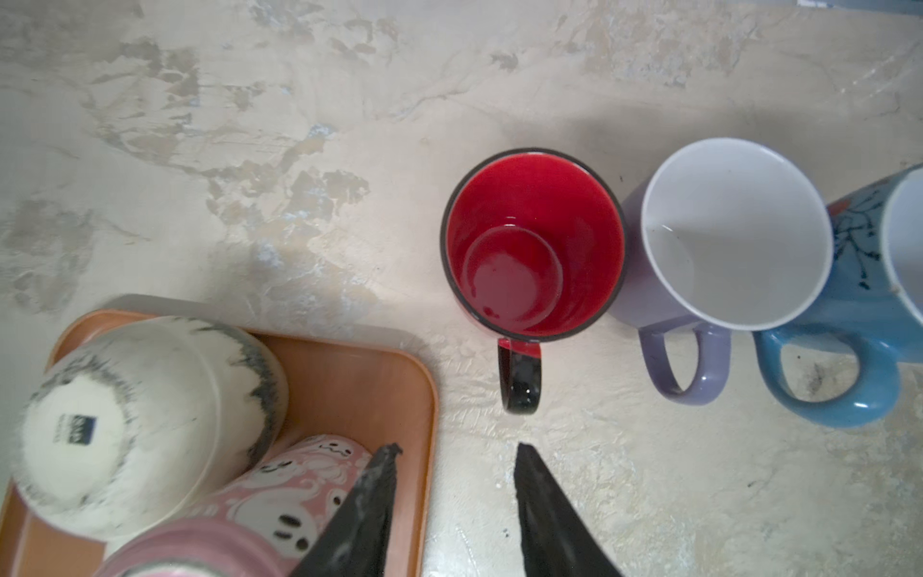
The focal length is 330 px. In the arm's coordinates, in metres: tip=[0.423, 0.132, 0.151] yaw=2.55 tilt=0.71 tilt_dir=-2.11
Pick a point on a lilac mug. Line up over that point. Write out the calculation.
Lilac mug: at (726, 217)
Where the gripper would land: (461, 412)
Error right in the picture ≈ 0.156 m
Error up in the picture ≈ 0.107 m
Picture right, in the arm's axes = (cos(yaw), sin(yaw)) = (cos(2.55), sin(2.55)) = (-0.830, 0.558)
Picture up, in the arm's axes = (-sin(yaw), cos(yaw)) = (-0.558, -0.830)
Move = error right × picture right + error up × picture up = 0.156 × (-0.830, 0.558) + 0.107 × (-0.558, -0.830) = (-0.189, -0.002) m
Target = tip + move = (0.423, 0.132) + (-0.189, -0.002) = (0.234, 0.130) m
Length of the move = √((-0.189)² + (-0.002)²) = 0.189 m
Lined up before the move (within 0.02 m)? 0.189 ≥ 0.02, so no
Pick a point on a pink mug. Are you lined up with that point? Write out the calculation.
Pink mug: at (248, 532)
Where the gripper would land: (461, 412)
Error right in the picture ≈ -0.069 m
Error up in the picture ≈ -0.022 m
Picture right, in the arm's axes = (cos(yaw), sin(yaw)) = (cos(2.55), sin(2.55)) = (-0.830, 0.558)
Picture up, in the arm's axes = (-sin(yaw), cos(yaw)) = (-0.558, -0.830)
Move = error right × picture right + error up × picture up = -0.069 × (-0.830, 0.558) + (-0.022) × (-0.558, -0.830) = (0.070, -0.020) m
Target = tip + move = (0.423, 0.132) + (0.070, -0.020) = (0.493, 0.112) m
Length of the move = √(0.070² + (-0.020)²) = 0.073 m
Lined up (within 0.02 m)? 0.073 ≥ 0.02, so no
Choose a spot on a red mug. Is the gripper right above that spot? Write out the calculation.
Red mug: at (533, 229)
Where the gripper would land: (461, 412)
Error right in the picture ≈ 0.052 m
Error up in the picture ≈ 0.116 m
Picture right, in the arm's axes = (cos(yaw), sin(yaw)) = (cos(2.55), sin(2.55)) = (-0.830, 0.558)
Picture up, in the arm's axes = (-sin(yaw), cos(yaw)) = (-0.558, -0.830)
Move = error right × picture right + error up × picture up = 0.052 × (-0.830, 0.558) + 0.116 × (-0.558, -0.830) = (-0.108, -0.067) m
Target = tip + move = (0.423, 0.132) + (-0.108, -0.067) = (0.315, 0.065) m
Length of the move = √((-0.108)² + (-0.067)²) = 0.127 m
Lined up (within 0.02 m)? 0.127 ≥ 0.02, so no
